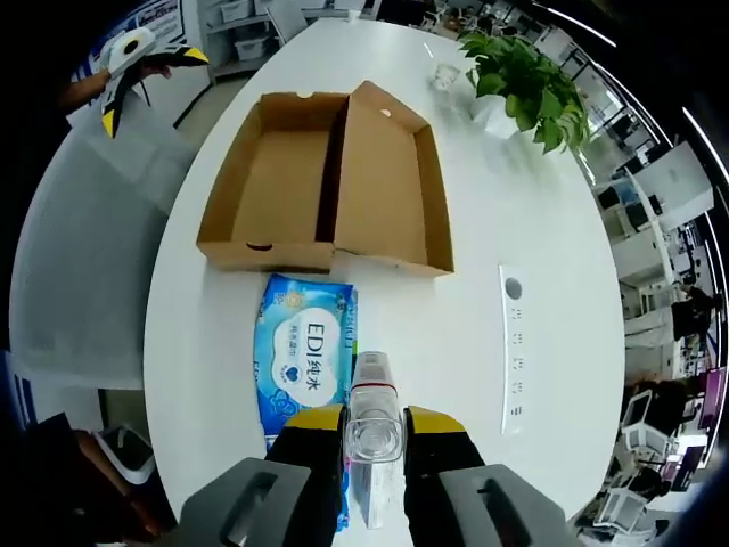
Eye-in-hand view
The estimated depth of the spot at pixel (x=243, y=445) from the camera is 9.3 inches.
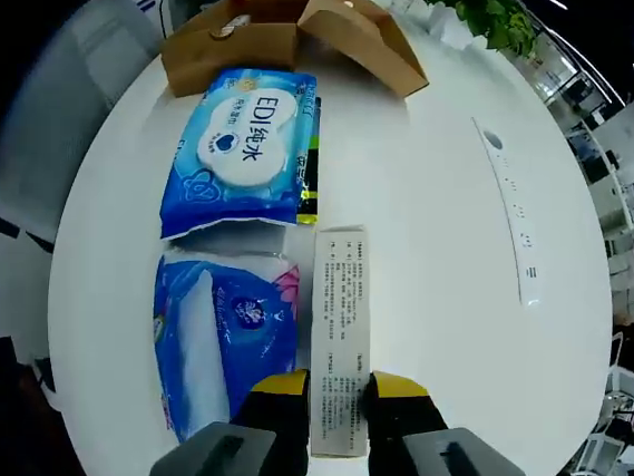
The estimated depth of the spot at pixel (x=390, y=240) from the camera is 7.5 inches.
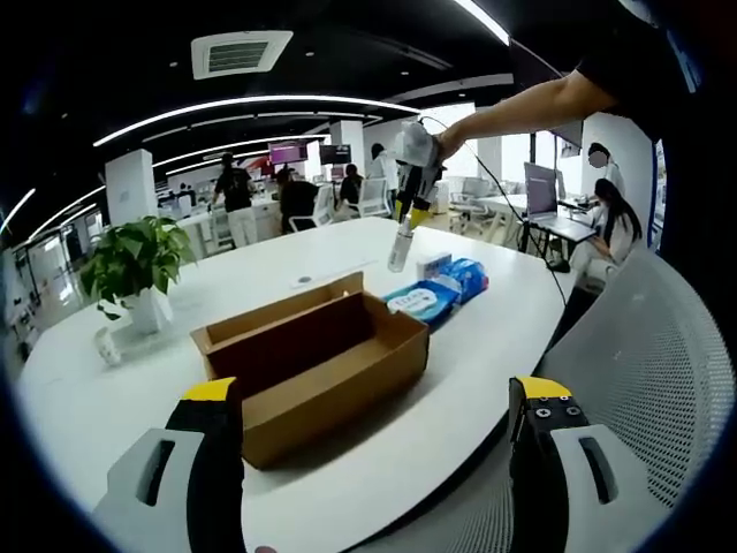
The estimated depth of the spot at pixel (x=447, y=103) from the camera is 177.1 inches.
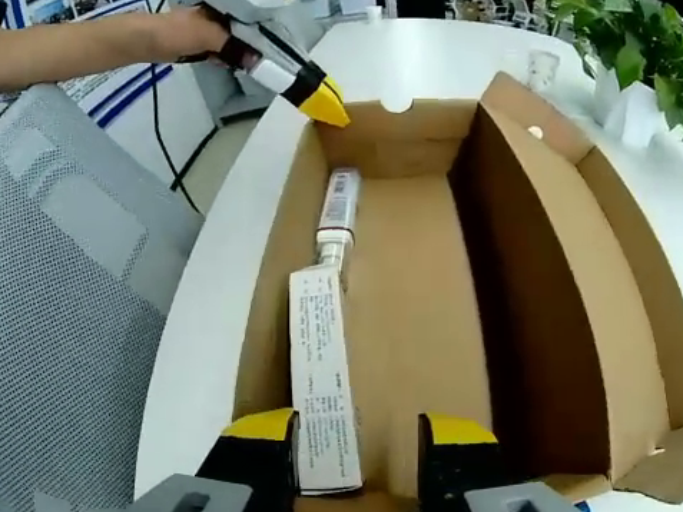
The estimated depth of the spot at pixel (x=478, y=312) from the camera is 7.9 inches.
